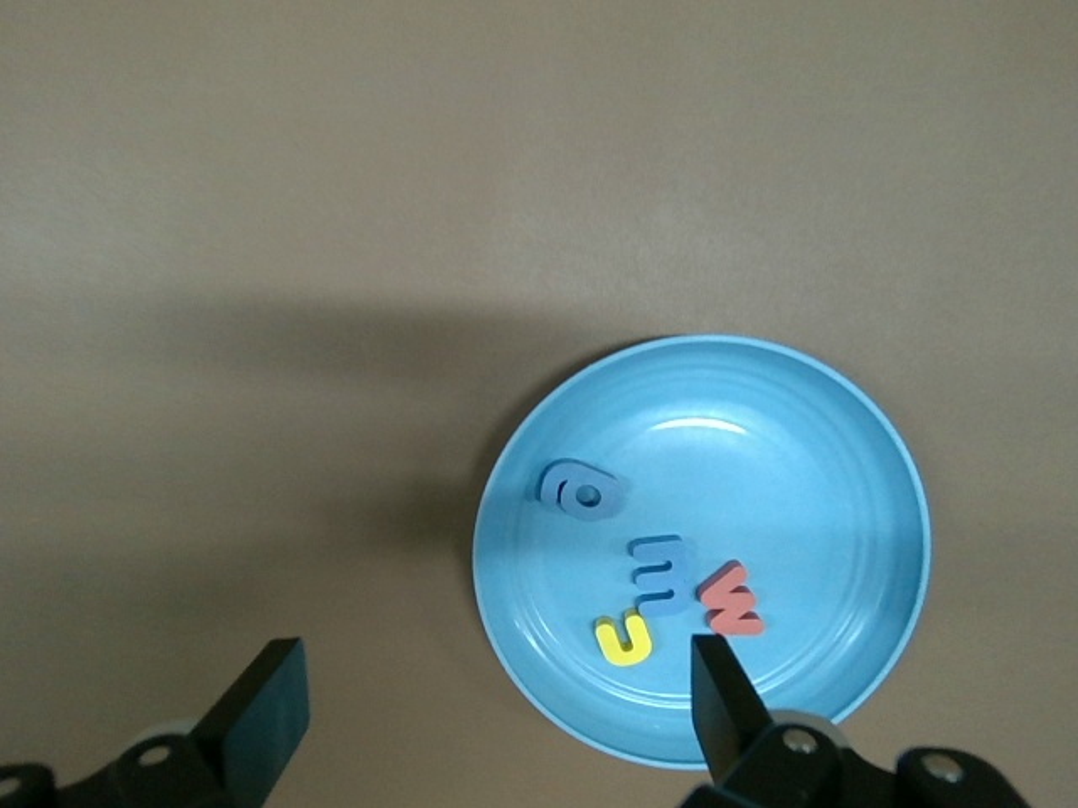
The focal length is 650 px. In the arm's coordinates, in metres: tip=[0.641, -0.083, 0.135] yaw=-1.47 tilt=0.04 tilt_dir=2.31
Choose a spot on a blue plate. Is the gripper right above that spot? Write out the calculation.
Blue plate: at (738, 450)
Going straight down, the gripper lands at: (524, 501)
Offset right in the image ~ 0.096 m
Offset up in the image ~ 0.020 m
Image right, in the arm's axes = (cos(yaw), sin(yaw)) = (cos(-1.47), sin(-1.47)) = (0.101, -0.995)
Image up, in the arm's axes = (-sin(yaw), cos(yaw)) = (0.995, 0.101)
Move = offset right * image right + offset up * image up = 0.096 * (0.101, -0.995) + 0.020 * (0.995, 0.101) = (0.030, -0.094) m
New position = tip + move = (0.641, -0.083) + (0.030, -0.094) = (0.671, -0.177) m
Distance to move = sqrt(0.030**2 + (-0.094)**2) = 0.099 m
Lined up (within 0.02 m)? 0.099 >= 0.02, so no
